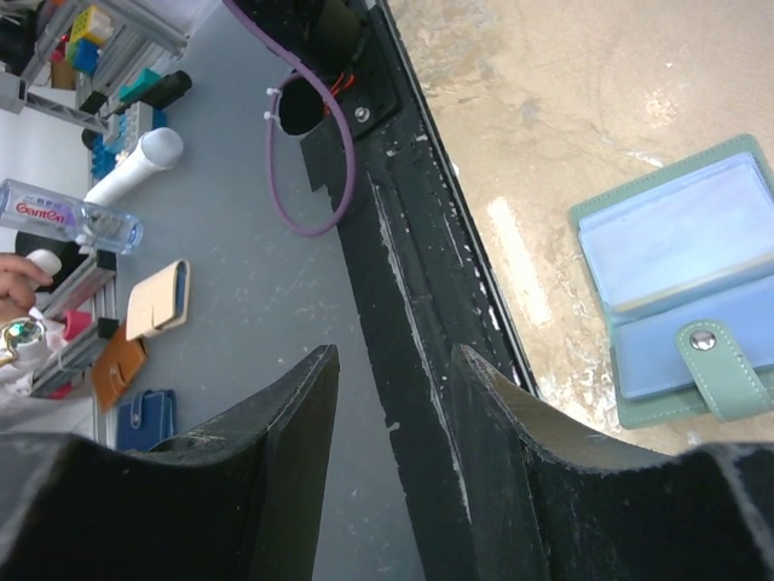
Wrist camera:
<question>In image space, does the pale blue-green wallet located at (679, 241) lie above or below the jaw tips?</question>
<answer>above</answer>
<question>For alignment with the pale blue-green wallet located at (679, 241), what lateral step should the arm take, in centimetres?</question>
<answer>15.9 cm right</answer>
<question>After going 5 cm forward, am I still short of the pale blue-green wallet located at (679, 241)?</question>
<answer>yes</answer>
